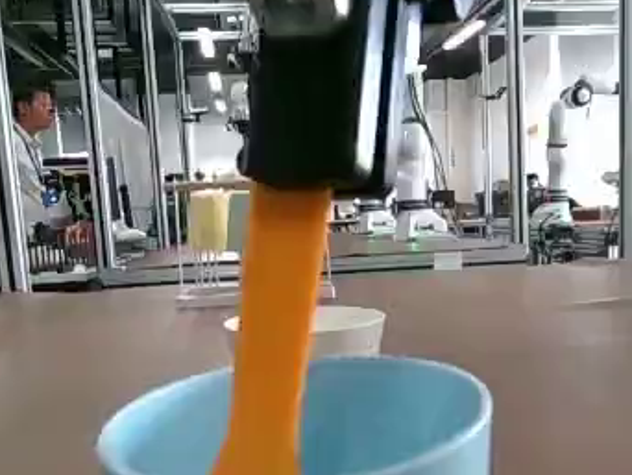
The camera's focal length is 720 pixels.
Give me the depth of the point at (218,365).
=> about 60.5 cm
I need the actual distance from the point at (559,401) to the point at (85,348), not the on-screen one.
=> about 48.2 cm
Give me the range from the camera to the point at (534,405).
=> about 42.6 cm
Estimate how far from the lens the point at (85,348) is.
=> about 72.5 cm
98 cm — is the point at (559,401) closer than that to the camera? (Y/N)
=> Y
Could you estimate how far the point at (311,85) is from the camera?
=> about 12.9 cm
